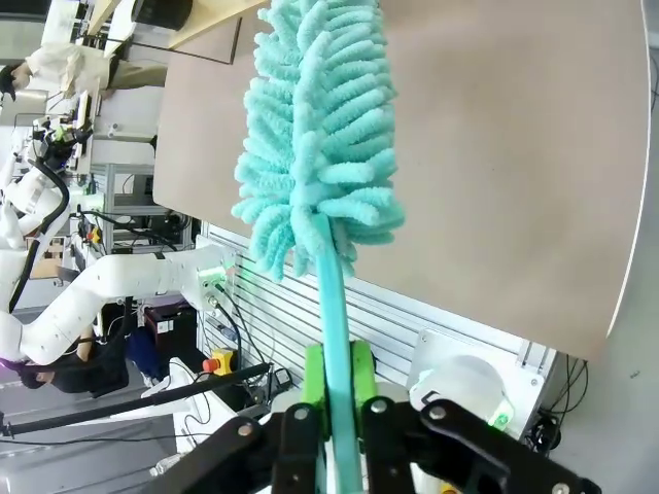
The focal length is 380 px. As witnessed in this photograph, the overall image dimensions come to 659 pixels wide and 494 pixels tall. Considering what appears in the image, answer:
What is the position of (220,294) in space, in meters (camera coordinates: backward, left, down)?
(-0.981, 0.274, 0.099)

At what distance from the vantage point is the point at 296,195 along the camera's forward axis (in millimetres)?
132

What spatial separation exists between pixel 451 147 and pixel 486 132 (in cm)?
5.3

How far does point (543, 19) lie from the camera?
32.7cm

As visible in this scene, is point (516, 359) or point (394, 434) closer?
point (394, 434)

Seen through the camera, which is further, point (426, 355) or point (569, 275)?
point (426, 355)

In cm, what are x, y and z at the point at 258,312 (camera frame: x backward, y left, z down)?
(-92.9, 16.1, 13.7)

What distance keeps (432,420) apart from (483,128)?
1.358ft

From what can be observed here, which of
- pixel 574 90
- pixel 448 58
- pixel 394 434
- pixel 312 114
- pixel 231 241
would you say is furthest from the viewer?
pixel 231 241

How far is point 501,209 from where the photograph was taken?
40.8 centimetres

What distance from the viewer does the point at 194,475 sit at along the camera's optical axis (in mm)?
80

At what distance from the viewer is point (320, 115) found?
13.5 centimetres

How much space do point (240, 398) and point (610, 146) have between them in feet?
3.355

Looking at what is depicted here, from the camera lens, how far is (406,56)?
0.483 metres

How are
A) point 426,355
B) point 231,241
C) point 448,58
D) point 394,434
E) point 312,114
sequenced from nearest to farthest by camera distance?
point 394,434
point 312,114
point 448,58
point 426,355
point 231,241

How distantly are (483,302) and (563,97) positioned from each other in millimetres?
265

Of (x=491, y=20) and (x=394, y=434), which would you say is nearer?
(x=394, y=434)

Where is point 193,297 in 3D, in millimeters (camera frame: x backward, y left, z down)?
(-961, 347, 107)

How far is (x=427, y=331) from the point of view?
60.5cm

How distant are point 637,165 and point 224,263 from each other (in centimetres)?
91.8

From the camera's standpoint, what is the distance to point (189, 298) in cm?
96.4

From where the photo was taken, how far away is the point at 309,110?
131mm

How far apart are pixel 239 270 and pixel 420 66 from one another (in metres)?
0.685
